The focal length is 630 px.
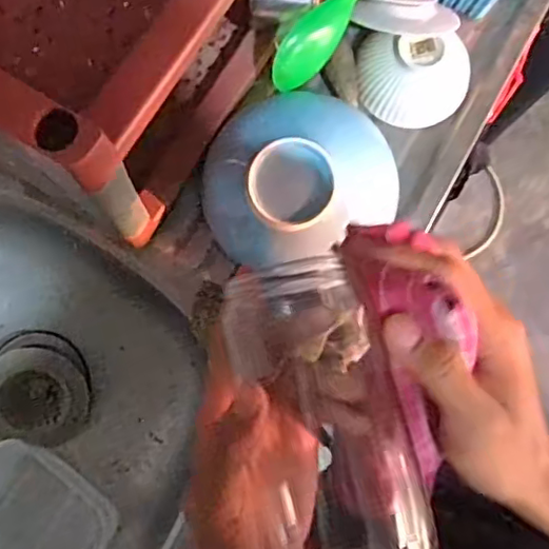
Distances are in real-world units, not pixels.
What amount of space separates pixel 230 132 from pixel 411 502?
0.356m

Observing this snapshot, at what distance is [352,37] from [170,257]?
0.275m

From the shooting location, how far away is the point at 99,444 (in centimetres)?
66.5

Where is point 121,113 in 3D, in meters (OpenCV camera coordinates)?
(-0.091, -0.096, 0.353)

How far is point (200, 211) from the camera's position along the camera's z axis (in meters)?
0.575

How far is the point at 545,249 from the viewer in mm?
1387

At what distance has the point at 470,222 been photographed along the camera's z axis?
1379mm

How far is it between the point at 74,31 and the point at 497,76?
0.416 metres

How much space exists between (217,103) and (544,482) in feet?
1.270

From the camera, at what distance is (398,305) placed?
292mm

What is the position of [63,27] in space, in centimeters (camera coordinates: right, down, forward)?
(-13.4, -15.7, 36.9)

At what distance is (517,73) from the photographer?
2.027 feet

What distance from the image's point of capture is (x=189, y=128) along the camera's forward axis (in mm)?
555

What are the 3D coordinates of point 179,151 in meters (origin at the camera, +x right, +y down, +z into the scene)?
(-0.088, -0.116, 0.559)

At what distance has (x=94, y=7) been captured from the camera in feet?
1.223

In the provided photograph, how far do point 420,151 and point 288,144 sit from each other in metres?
0.169

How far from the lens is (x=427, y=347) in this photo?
28.5cm
